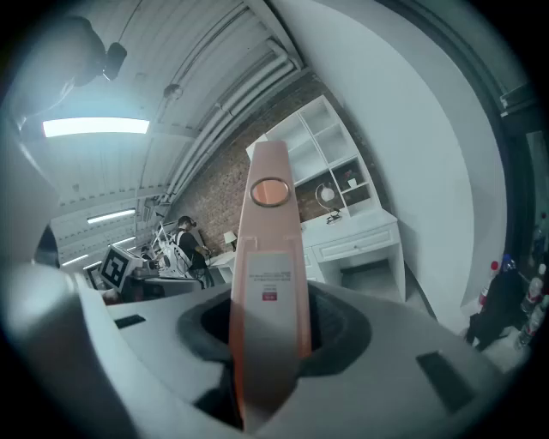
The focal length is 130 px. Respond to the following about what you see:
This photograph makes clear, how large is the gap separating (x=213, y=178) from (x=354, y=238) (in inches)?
91.31

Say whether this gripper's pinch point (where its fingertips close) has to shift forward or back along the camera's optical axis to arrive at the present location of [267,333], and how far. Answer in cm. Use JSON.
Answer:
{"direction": "back", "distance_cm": 4.4}

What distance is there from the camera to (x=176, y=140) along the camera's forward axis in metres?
1.682

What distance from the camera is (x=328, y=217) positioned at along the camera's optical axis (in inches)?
51.01

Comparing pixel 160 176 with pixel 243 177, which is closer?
pixel 243 177

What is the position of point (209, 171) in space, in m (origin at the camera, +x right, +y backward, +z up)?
(-1.191, -2.180, 0.860)

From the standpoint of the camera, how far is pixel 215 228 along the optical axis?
96.21 inches

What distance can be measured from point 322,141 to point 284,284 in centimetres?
149.4

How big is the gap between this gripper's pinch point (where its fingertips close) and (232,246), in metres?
2.192

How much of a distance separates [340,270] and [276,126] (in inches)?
71.25

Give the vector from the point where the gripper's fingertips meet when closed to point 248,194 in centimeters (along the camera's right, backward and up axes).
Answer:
(-1.6, -0.6, 7.4)

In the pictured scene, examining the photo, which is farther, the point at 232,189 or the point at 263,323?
the point at 232,189

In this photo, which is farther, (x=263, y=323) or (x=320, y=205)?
(x=320, y=205)

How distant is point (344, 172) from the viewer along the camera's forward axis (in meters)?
1.244

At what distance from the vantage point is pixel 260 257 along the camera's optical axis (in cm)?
8.6

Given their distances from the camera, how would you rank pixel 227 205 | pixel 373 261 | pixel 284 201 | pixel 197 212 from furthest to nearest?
1. pixel 197 212
2. pixel 227 205
3. pixel 373 261
4. pixel 284 201

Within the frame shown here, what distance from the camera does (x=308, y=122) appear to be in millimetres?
1210

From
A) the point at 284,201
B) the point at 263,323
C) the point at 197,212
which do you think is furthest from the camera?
the point at 197,212

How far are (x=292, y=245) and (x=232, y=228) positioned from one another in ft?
7.451

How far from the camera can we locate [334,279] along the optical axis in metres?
1.147

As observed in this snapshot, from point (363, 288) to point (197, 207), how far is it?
314.2cm

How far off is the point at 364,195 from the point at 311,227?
0.659 metres

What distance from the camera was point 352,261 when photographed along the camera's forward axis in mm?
1359

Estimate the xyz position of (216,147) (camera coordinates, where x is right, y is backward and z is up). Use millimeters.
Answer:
(-985, -1952, 1223)

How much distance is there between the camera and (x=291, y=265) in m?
0.085

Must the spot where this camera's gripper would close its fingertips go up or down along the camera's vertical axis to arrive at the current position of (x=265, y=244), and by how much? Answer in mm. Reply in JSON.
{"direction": "up", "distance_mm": 34}

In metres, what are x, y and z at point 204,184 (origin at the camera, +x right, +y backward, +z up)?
(-1.360, -2.318, 0.657)
